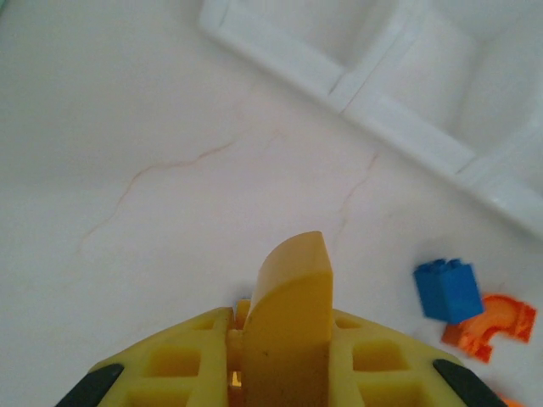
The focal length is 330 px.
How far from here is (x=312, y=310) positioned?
0.212ft

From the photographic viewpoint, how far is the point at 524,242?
0.313 metres

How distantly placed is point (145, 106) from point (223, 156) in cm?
6.6

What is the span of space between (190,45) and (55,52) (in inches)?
3.62

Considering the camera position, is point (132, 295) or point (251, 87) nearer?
point (132, 295)

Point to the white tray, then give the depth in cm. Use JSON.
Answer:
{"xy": [280, 61], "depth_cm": 23.4}

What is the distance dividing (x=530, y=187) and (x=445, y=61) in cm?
14.0

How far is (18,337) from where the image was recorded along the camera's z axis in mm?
198

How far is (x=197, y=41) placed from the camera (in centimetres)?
25.5

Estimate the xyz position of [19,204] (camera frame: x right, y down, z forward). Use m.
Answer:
(-0.160, 0.001, 0.208)

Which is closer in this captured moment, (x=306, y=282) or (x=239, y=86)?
(x=306, y=282)

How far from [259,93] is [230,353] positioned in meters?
0.225

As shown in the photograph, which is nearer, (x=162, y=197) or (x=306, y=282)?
(x=306, y=282)

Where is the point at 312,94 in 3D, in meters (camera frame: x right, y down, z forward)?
(0.030, -0.080, 0.245)

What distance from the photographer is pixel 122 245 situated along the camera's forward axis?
0.221 metres

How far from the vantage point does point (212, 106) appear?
0.251 metres

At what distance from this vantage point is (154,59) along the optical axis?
244 mm

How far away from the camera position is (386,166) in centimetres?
28.4
